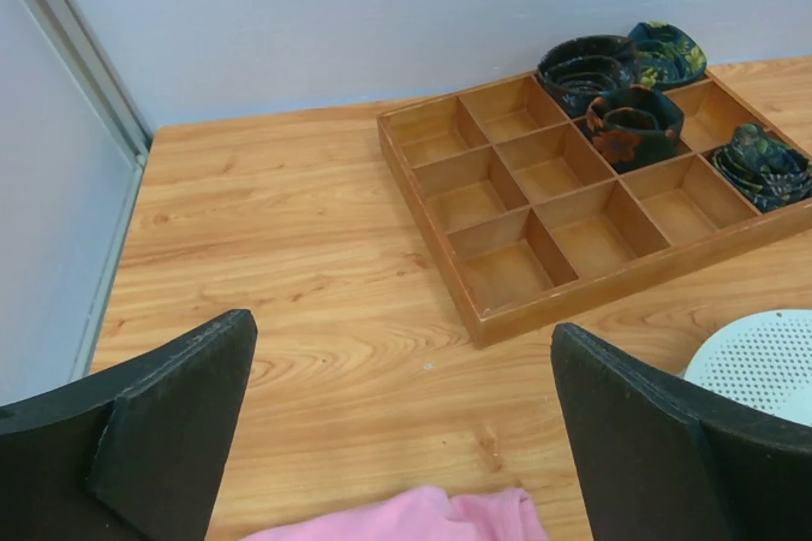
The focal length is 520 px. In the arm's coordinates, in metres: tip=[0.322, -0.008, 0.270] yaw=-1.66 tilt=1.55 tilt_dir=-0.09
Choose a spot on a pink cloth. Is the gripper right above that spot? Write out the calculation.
Pink cloth: pixel (422, 521)
Going straight down, the gripper lands at: (434, 514)
Error right in the image ≈ -0.008 m
Error up in the image ≈ -0.003 m
Image right, in the arm's axes = (cos(yaw), sin(yaw)) = (cos(-1.66), sin(-1.66)) = (-0.089, -0.996)
Image up, in the arm's axes = (-sin(yaw), cos(yaw)) = (0.996, -0.089)
Move = error right * image right + error up * image up = -0.008 * (-0.089, -0.996) + (-0.003) * (0.996, -0.089) = (-0.002, 0.008) m
New position = tip + move = (0.322, -0.008) + (-0.002, 0.008) = (0.320, 0.000) m
Distance to move = sqrt((-0.002)^2 + 0.008^2) = 0.008 m
Lined up (within 0.02 m)? 0.008 < 0.02, so yes
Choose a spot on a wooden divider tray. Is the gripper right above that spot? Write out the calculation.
Wooden divider tray: pixel (555, 235)
Going straight down, the gripper lands at: (434, 514)
Error right in the image ≈ 0.107 m
Error up in the image ≈ 0.219 m
Image right, in the arm's axes = (cos(yaw), sin(yaw)) = (cos(-1.66), sin(-1.66)) = (-0.089, -0.996)
Image up, in the arm's axes = (-sin(yaw), cos(yaw)) = (0.996, -0.089)
Move = error right * image right + error up * image up = 0.107 * (-0.089, -0.996) + 0.219 * (0.996, -0.089) = (0.209, -0.126) m
New position = tip + move = (0.322, -0.008) + (0.209, -0.126) = (0.531, -0.134) m
Distance to move = sqrt(0.209^2 + (-0.126)^2) = 0.244 m
Lined up (within 0.02 m)? 0.244 >= 0.02, so no
